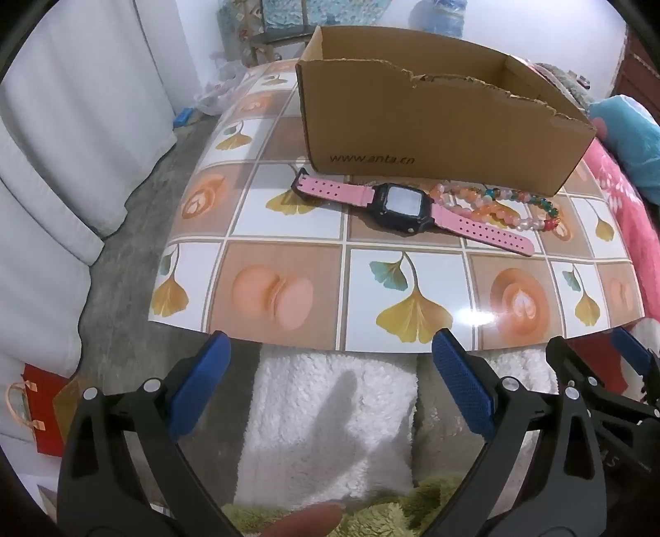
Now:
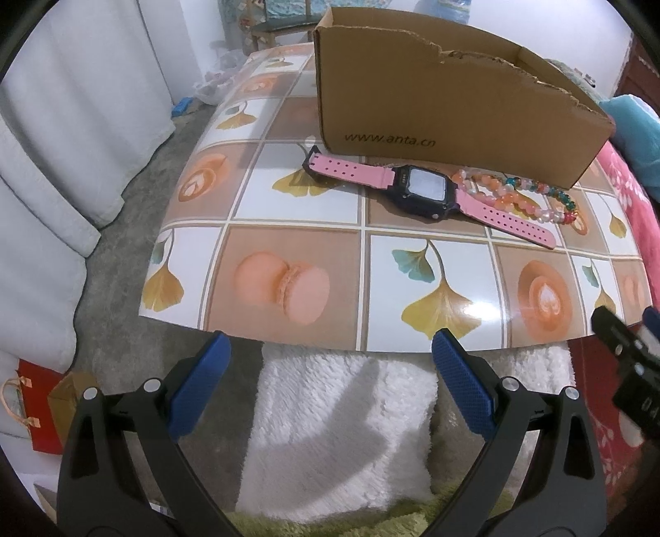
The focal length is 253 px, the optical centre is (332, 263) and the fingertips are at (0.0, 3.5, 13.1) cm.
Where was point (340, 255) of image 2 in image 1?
[323, 267]
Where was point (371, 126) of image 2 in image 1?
[353, 148]
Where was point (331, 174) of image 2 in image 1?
[317, 194]
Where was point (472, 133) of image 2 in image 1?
[451, 149]
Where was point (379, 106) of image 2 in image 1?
[360, 130]
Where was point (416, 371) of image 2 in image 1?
[394, 370]
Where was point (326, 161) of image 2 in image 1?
[313, 182]
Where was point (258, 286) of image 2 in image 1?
[252, 295]
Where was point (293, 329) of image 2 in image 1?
[281, 333]
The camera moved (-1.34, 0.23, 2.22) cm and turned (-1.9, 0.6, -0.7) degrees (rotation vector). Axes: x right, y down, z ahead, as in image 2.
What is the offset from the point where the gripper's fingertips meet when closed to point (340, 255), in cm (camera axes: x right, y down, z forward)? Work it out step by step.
Match in image 1: (323, 267)
Lens distortion: small
With the camera's turn undone = (323, 267) rotated by (1.9, -0.6, 0.7) degrees = (320, 258)
Parallax in x = 320 − 340 = -20 px
Pixels from centre = 320 − 332 = -12 px
Depth = (focal length × move right − pixels from centre × move ahead) ÷ parallax = (253 × (-1.34) − (-12) × 2.22) ÷ (-20) = (-339.02 − (-26.64)) ÷ (-20) = -312.38 ÷ (-20) = 15.6 cm
Right of the camera = (x − centre x) × depth ÷ focal length = (340 − 332) × 15.6 ÷ 253 = 0.5 cm
Down from the camera = (y − centre y) × depth ÷ focal length = (255 − 263) × 15.6 ÷ 253 = -0.5 cm
From the fingertips = (right, down, depth) − fingertips = (0.5, -0.5, 15.6) − (0.0, 3.5, 13.1) = (0.5, -4.0, 2.5) cm
Between the fingers? no
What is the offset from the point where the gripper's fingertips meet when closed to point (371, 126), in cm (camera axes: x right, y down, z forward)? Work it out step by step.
Match in image 1: (353, 148)
Lens distortion: too large to triangulate
Depth ≈ 18.1 cm
Right of the camera ≈ 3.2 cm
Down from the camera ≈ -11.0 cm
From the fingertips = (right, down, depth) − fingertips = (3.2, -11.0, 18.1) − (0.0, 3.5, 13.1) = (3.2, -14.5, 5.0) cm
Between the fingers? no
